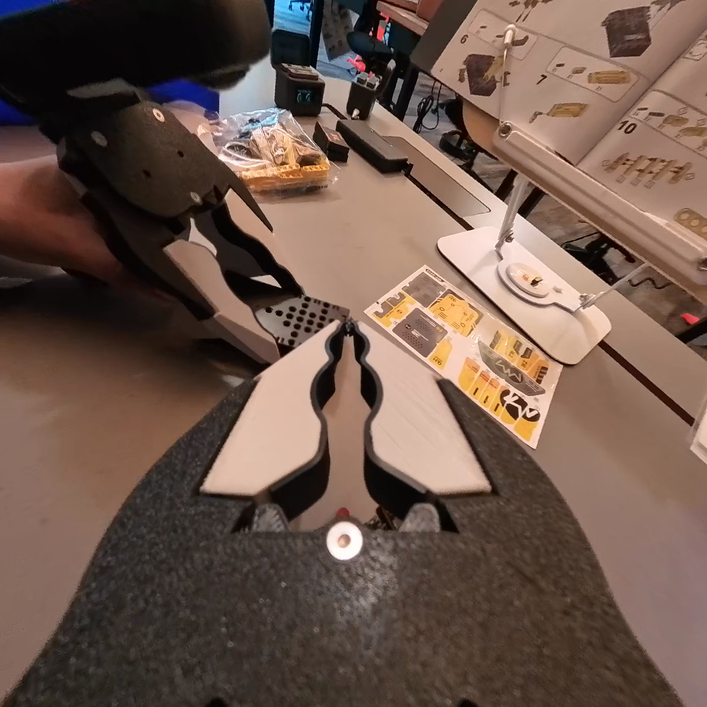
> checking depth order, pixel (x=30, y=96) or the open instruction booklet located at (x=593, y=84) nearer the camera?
Pixel (x=30, y=96)
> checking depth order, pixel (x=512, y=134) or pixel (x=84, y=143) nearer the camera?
Pixel (x=84, y=143)
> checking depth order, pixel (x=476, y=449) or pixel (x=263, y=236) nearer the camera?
Pixel (x=476, y=449)
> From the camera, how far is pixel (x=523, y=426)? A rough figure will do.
26 centimeters
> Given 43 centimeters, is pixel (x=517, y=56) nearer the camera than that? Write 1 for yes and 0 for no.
1
